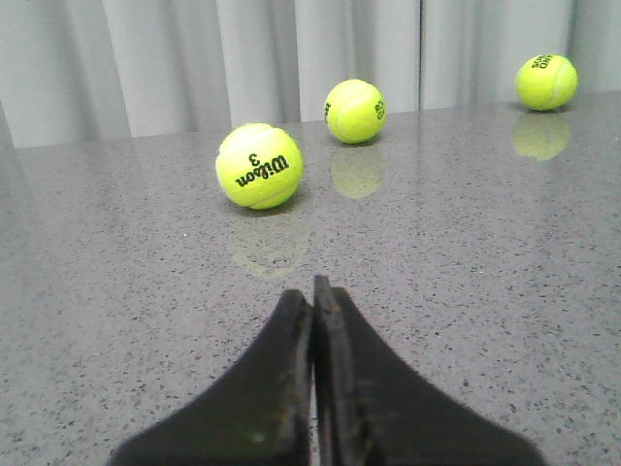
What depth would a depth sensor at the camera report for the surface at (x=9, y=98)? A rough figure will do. About 60 cm.
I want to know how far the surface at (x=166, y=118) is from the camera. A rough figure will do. About 63 cm.
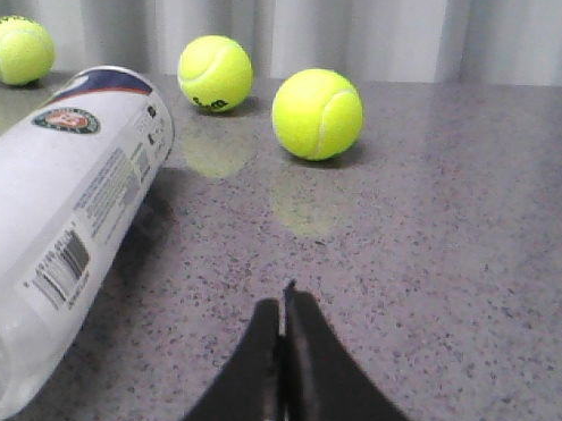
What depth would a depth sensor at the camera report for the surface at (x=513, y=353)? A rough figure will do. About 24 cm.
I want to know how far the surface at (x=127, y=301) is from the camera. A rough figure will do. About 26 cm.
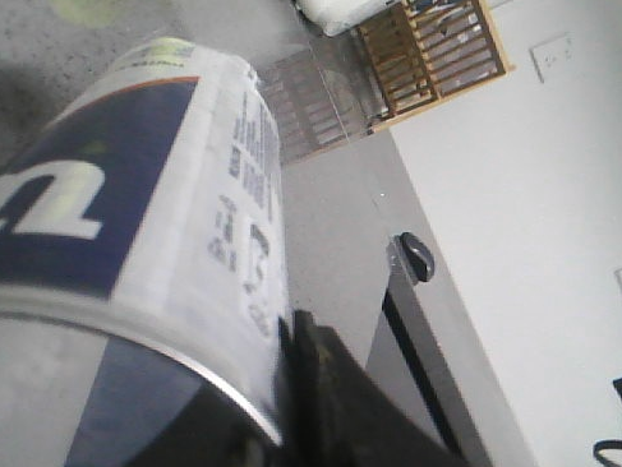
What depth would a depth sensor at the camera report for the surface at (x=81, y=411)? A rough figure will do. About 12 cm.
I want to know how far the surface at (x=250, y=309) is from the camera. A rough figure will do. About 10 cm.
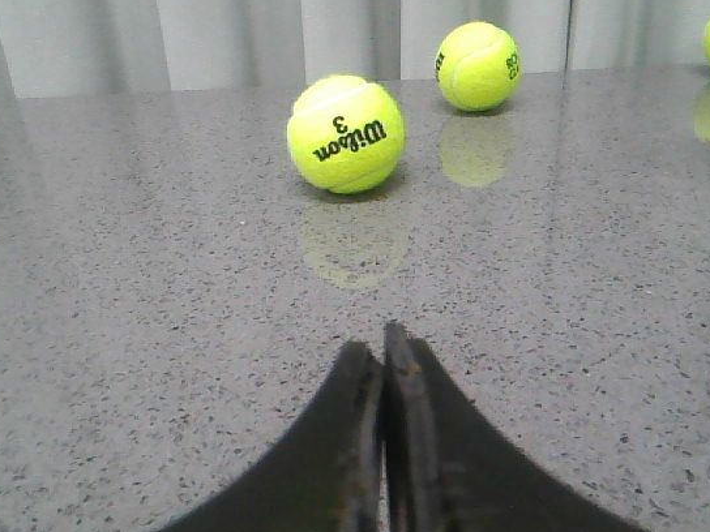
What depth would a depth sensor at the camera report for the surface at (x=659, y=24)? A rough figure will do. About 61 cm.
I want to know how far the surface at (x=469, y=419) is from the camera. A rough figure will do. About 9 cm.
